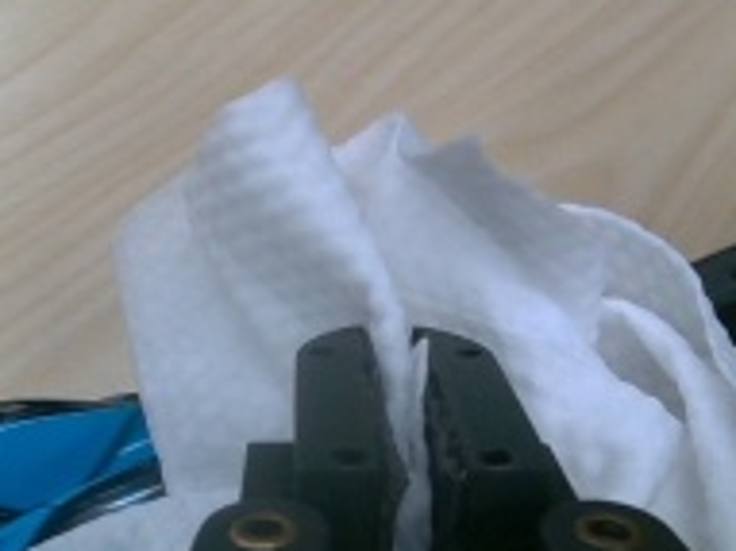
The depth of the point at x=695, y=144 is 227 mm.
Comparing the point at x=456, y=125 and the point at x=9, y=429, the smaller distance from the camera belongs to the point at x=9, y=429.
Depth-wise, the point at x=325, y=71 exceeds the point at x=90, y=325 by 53 mm.
The direct distance between the point at x=456, y=125 and the point at x=90, y=325 works out to 104 mm.
